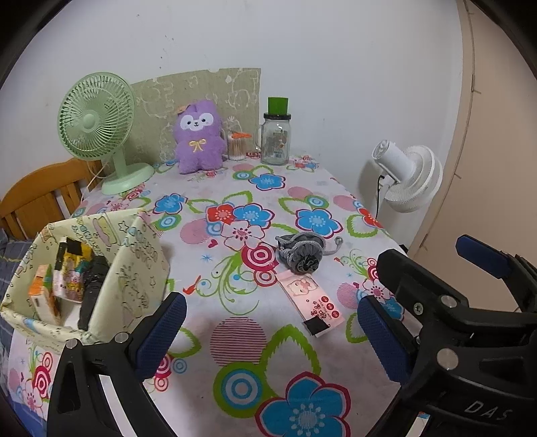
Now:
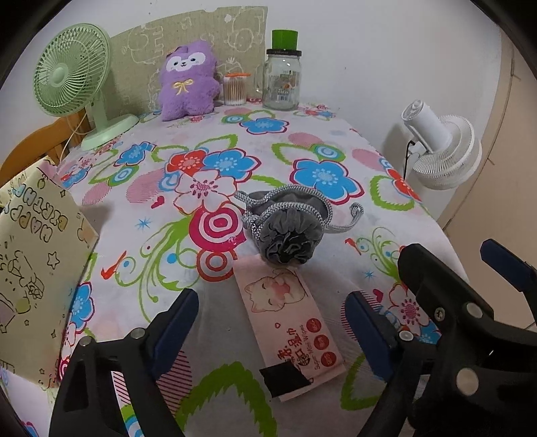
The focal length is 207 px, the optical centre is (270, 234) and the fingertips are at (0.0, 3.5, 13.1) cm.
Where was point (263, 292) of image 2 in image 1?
[296, 287]
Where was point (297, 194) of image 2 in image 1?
[306, 235]
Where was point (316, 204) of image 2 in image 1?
[317, 240]
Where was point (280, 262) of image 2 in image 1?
[303, 270]
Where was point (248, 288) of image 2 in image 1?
[288, 286]
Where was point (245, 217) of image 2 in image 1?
[282, 250]
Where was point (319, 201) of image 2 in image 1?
[318, 238]
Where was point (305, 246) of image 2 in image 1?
[315, 261]
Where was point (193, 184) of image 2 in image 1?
[234, 231]
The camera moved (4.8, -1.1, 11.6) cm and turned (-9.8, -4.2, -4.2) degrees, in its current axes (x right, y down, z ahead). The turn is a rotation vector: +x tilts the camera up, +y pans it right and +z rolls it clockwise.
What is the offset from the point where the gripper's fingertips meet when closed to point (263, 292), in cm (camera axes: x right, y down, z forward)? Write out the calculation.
Same point in image 1: (296, 287)
Lens distortion: small
Without the rotation = (296, 287) rotated by (9.8, 4.2, 4.2) degrees = (308, 253)
Shift in x = 308 - 263 = 45 px
Pixels from centre = 308 - 270 = 38 px
Depth = (focal length * move right - pixels from centre * move ahead) / shift = (207 * 4.8 - 38 * 11.6) / 45 = (993.6 - 440.8) / 45 = 552.8 / 45 = 12.3 cm
Right of the camera = (x - centre x) * depth / focal length = (263 - 270) * 12.3 / 207 = -0.4 cm
Down from the camera = (y - centre y) * depth / focal length = (292 - 234) * 12.3 / 207 = 3.4 cm
Offset = (right, down, depth) - fingertips = (-0.4, 3.4, 12.3) - (0.0, 3.5, 13.1) = (-0.4, -0.1, -0.8) cm
Would the fingertips close on that exact spot? yes
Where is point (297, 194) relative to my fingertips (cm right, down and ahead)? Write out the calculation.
Same point in image 1: (306, 235)
Lens distortion: small
Without the rotation = (306, 235) rotated by (9.8, 4.2, 4.2) degrees = (324, 202)
Shift in x = 324 - 297 = 27 px
Pixels from centre = 324 - 270 = 54 px
Depth = (focal length * move right - pixels from centre * move ahead) / shift = (207 * 4.8 - 54 * 11.6) / 27 = (993.6 - 626.4) / 27 = 367.2 / 27 = 13.6 cm
Right of the camera = (x - centre x) * depth / focal length = (297 - 270) * 13.6 / 207 = 1.8 cm
Down from the camera = (y - centre y) * depth / focal length = (194 - 234) * 13.6 / 207 = -2.6 cm
Offset = (right, down, depth) - fingertips = (1.8, -2.6, 13.6) - (0.0, 3.5, 13.1) = (1.8, -6.1, 0.5) cm
Would the fingertips close on that exact spot? no
